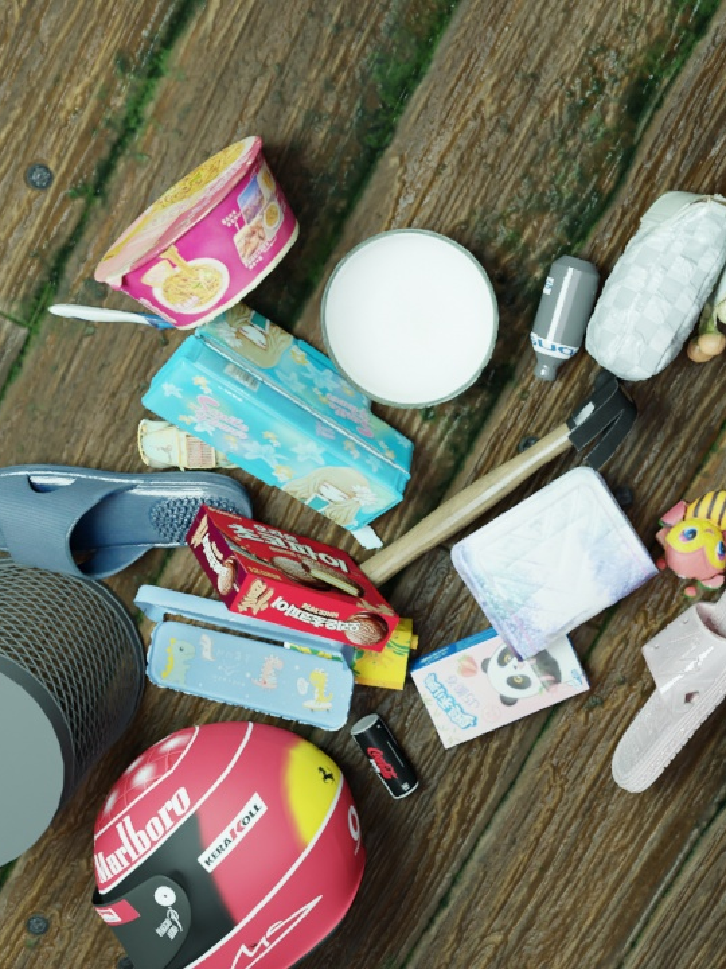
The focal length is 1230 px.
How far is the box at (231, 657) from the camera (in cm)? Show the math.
Edge pixels: (150, 634), (353, 686)
Actual span parallel to the image plane ≈ 19.3 cm
Span in pixels = sqrt((353 - 150)^2 + (686 - 634)^2) = 210 px
Distance from the camera = focal length * actual span / span in pixels = 1230 * 19.3 / 210 = 113.0 cm
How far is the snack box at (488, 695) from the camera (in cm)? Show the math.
Edge pixels: (424, 705), (571, 643)
Actual span parallel to the image plane ≈ 15.4 cm
Span in pixels = sqrt((571 - 424)^2 + (705 - 643)^2) = 160 px
Distance from the camera = focal length * actual span / span in pixels = 1230 * 15.4 / 160 = 118.4 cm
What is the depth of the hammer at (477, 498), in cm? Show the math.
Edge pixels: (378, 584), (624, 390)
Actual span parallel to the image plane ≈ 28.4 cm
Span in pixels = sqrt((624 - 378)^2 + (584 - 390)^2) = 313 px
Distance from the camera = focal length * actual span / span in pixels = 1230 * 28.4 / 313 = 111.6 cm
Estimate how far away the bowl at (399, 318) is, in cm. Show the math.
Edge pixels: (410, 228), (410, 408)
Actual span parallel to the image plane ≈ 15.9 cm
Span in pixels = 408 - 228 = 180 px
Distance from the camera = focal length * actual span / span in pixels = 1230 * 15.9 / 180 = 108.7 cm
